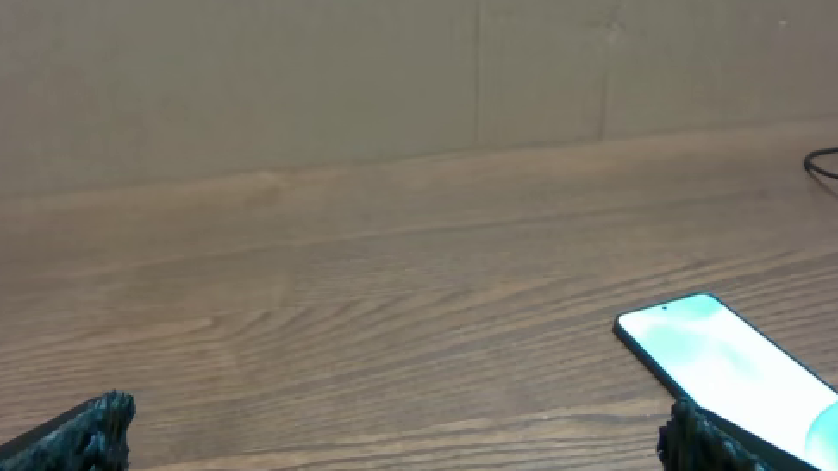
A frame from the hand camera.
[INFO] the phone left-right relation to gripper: right
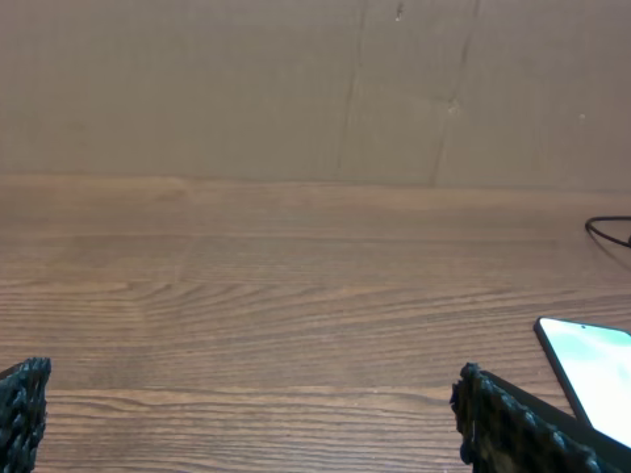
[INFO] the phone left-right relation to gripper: right
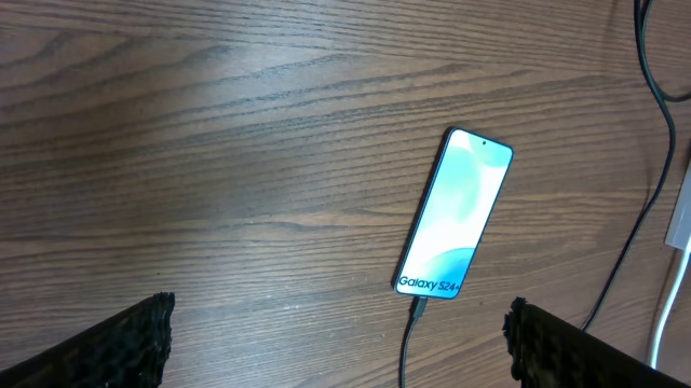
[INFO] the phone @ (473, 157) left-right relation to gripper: right
